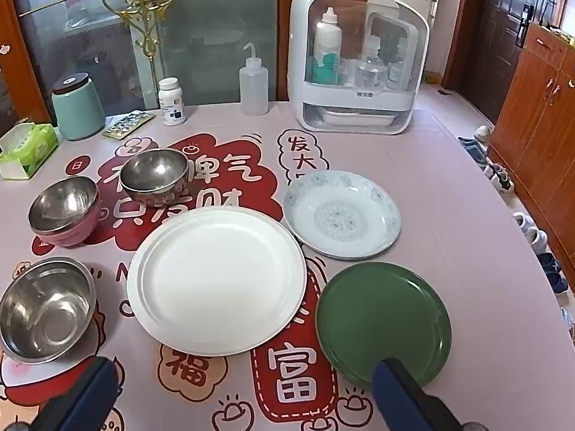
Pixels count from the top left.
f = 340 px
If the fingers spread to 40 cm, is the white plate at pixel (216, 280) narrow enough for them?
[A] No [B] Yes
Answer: B
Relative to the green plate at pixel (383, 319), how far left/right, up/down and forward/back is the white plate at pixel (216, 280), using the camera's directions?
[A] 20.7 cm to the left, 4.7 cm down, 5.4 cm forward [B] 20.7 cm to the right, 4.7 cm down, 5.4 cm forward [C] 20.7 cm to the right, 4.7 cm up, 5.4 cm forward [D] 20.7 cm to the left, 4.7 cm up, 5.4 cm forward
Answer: D
